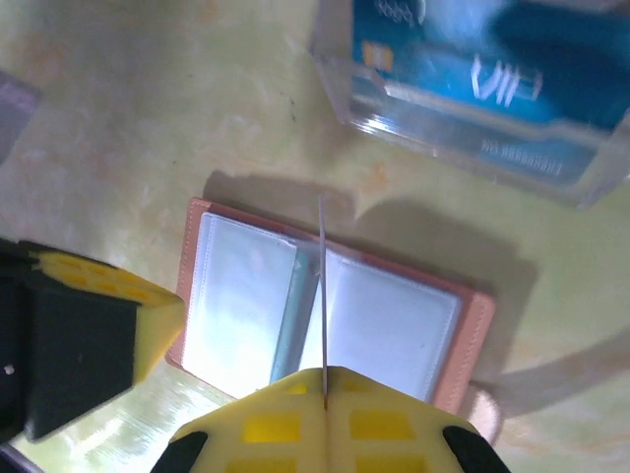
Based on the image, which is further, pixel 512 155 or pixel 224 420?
pixel 512 155

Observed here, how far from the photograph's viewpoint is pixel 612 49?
9.8cm

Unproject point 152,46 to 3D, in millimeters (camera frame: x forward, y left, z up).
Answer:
(211, 92, 106)

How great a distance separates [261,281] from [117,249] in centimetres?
11.8

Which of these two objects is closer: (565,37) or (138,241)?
(565,37)

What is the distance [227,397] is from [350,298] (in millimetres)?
112

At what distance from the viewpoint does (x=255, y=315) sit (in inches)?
7.69

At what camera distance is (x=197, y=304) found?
0.213m

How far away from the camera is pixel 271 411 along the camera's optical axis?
0.071 meters

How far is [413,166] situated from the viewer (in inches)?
6.42

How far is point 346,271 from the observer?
170 millimetres

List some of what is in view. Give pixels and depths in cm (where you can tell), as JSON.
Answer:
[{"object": "wallet", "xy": [394, 325], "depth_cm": 16.5}, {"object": "clear tray", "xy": [463, 148]}, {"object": "blue card", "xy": [512, 79], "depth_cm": 11.6}, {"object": "table", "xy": [148, 118], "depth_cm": 22.0}, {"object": "thin card", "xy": [324, 294]}]

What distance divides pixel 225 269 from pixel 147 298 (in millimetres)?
48

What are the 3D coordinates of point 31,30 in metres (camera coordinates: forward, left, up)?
(0.250, 0.188, 0.136)

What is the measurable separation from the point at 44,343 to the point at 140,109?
146mm

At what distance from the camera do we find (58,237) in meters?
0.272

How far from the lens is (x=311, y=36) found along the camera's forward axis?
0.173 metres

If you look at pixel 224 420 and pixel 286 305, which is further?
pixel 286 305
